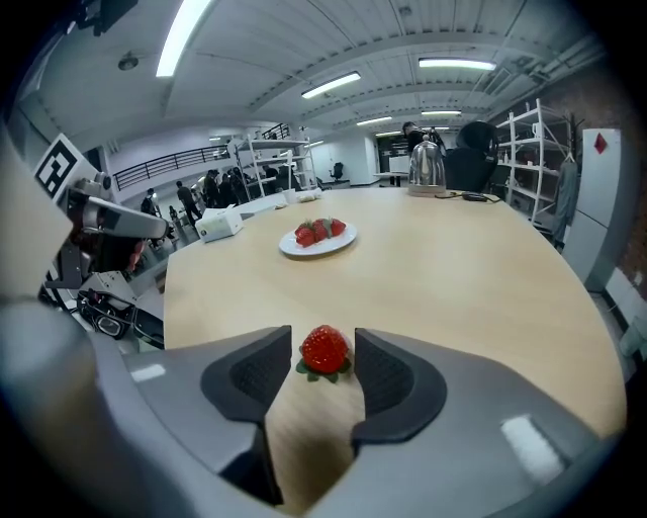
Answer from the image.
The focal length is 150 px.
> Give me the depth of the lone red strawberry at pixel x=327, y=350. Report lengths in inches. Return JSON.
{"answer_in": 4.0}
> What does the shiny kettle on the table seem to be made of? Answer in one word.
Metal
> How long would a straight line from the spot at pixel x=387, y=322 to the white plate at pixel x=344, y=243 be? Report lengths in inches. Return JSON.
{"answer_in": 5.8}
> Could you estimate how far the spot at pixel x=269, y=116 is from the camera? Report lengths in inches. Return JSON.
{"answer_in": 117.7}
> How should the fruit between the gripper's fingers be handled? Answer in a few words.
Gently, without squeezing hard.
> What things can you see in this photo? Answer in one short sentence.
There are strawberries, a plate, a kettle, a table, shelves and some people in the background.
